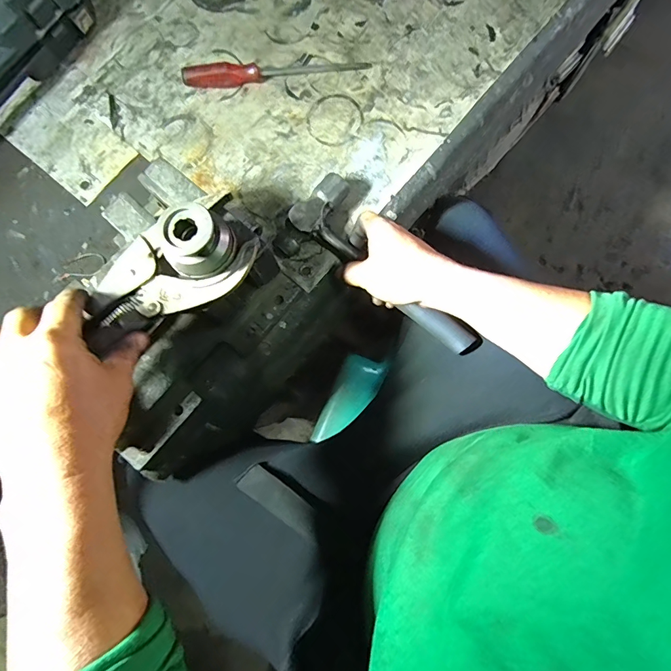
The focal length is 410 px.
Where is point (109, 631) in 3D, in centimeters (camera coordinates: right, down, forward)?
(-12.7, 16.6, 23.2)

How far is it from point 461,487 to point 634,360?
0.562ft

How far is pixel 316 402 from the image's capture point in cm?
95.9

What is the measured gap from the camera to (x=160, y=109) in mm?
511

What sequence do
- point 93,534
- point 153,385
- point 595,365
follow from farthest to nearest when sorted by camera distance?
1. point 153,385
2. point 595,365
3. point 93,534

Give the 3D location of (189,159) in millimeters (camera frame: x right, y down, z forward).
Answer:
(-178, -214, 501)

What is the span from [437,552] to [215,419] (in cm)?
27.5

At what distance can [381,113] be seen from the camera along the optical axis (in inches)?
20.00

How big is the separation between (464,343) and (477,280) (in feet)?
0.307

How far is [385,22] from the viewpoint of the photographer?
0.532m

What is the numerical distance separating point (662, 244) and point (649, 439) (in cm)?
102.6

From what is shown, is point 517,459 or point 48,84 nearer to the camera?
point 517,459

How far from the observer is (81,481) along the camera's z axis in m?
0.255

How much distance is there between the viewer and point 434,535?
284 mm

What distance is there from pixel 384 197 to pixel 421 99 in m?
0.138

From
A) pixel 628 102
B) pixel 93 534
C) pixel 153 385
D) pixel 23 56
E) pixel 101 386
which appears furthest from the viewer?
pixel 628 102

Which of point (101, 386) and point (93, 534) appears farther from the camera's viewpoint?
point (101, 386)

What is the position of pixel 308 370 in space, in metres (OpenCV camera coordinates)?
(-0.063, 0.082, 0.963)

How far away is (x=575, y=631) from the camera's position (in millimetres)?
199

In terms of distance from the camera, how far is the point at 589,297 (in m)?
0.357

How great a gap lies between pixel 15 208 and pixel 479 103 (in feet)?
1.896

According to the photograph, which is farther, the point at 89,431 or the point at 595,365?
the point at 595,365

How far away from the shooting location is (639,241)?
1.046 meters
